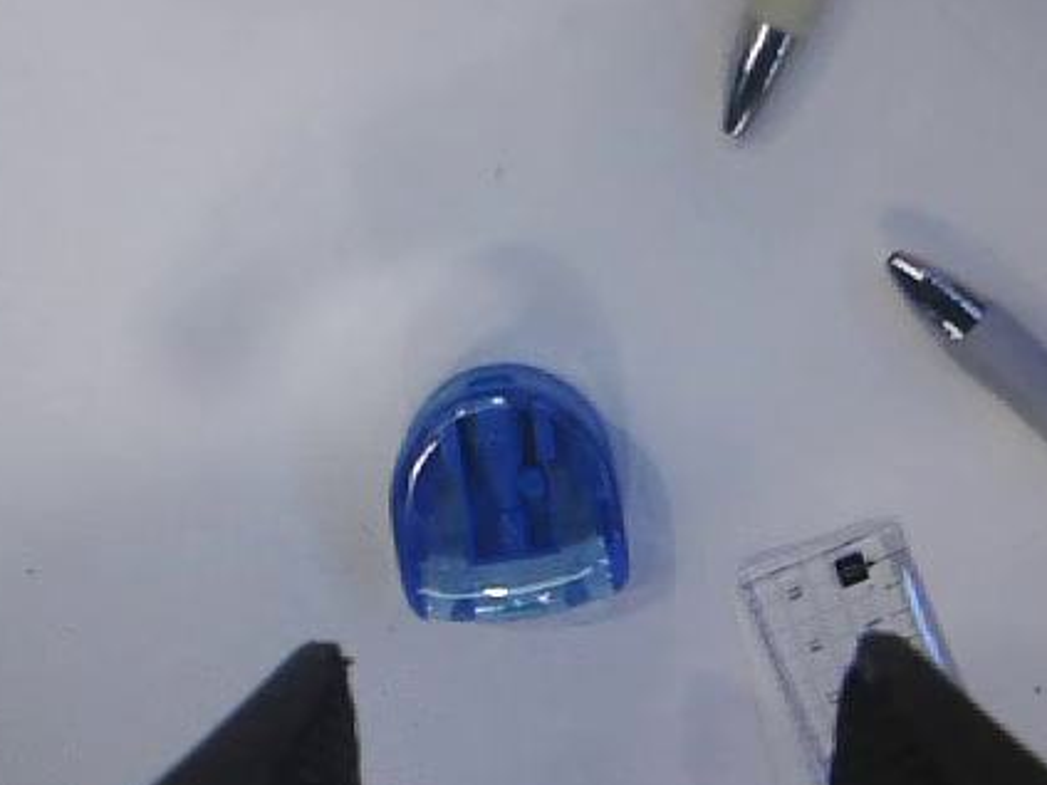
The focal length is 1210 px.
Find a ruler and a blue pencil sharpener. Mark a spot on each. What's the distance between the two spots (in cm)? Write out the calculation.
Ruler: at (813, 595), depth ≈ 21.1 cm
Blue pencil sharpener: at (506, 484), depth ≈ 18.5 cm
Offset in the image plane ≈ 5.5 cm
Depth offset = 21.1 - 18.5 = 2.6 cm
Straight-line distance = √(offset in the image plane² + depth offset²) = √(5.5² + 2.6²) = 6.1 cm
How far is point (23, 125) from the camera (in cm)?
19.0
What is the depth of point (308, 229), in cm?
19.4
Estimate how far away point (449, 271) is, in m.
0.20
